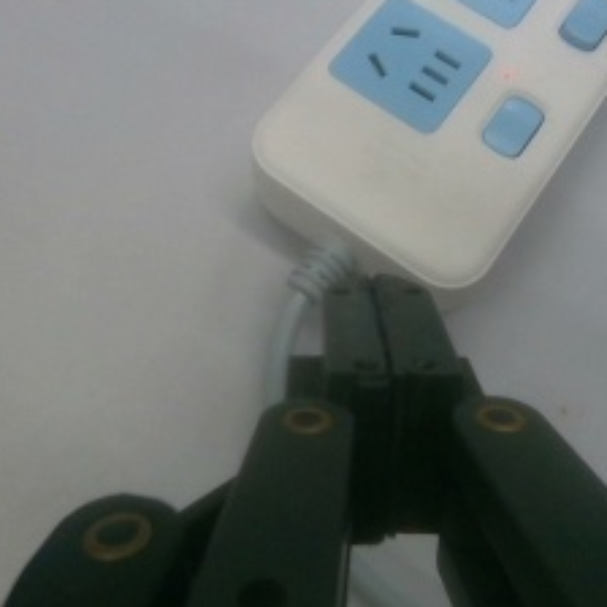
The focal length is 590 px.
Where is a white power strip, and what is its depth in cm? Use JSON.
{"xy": [418, 134], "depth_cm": 15.3}
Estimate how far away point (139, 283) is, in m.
0.169
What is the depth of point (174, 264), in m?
0.171
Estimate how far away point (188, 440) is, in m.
0.157
